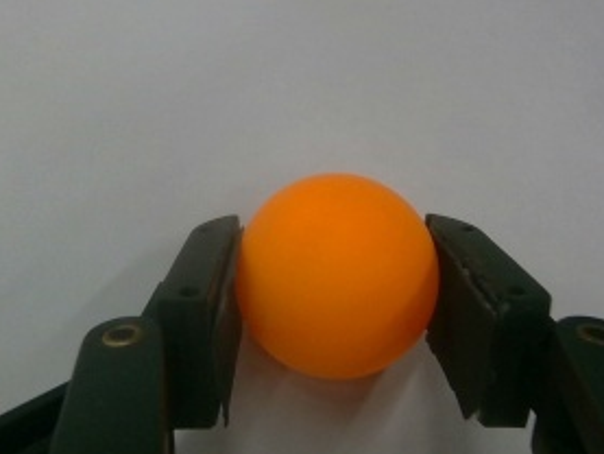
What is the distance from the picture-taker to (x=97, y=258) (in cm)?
11.2

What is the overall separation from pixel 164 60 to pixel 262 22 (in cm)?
4.0

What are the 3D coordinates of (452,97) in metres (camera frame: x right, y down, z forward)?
(0.050, -0.044, 0.160)

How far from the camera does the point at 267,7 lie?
0.174 m

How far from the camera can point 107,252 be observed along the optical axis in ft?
0.373

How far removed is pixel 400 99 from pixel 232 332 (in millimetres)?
104

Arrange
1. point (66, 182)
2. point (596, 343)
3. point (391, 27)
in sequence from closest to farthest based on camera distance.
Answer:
point (596, 343) → point (66, 182) → point (391, 27)

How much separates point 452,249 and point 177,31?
0.126 meters

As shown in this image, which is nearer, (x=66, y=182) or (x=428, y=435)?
(x=428, y=435)

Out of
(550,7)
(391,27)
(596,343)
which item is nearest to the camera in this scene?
(596,343)

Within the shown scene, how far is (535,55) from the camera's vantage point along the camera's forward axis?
0.178 metres

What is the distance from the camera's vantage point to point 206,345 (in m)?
0.067

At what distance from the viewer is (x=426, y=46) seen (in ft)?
0.565

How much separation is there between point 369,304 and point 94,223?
0.081 meters

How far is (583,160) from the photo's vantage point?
0.151m

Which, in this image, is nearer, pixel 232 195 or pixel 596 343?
pixel 596 343

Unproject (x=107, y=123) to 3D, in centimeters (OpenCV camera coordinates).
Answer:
(-5.7, -3.0, 13.5)

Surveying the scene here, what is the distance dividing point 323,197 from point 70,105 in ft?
0.335

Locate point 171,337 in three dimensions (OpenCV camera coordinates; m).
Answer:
(-0.019, 0.016, 0.067)

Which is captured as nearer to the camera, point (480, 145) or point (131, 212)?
point (131, 212)

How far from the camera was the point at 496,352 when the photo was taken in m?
0.068

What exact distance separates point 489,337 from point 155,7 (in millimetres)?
157

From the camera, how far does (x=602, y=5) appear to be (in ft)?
0.664
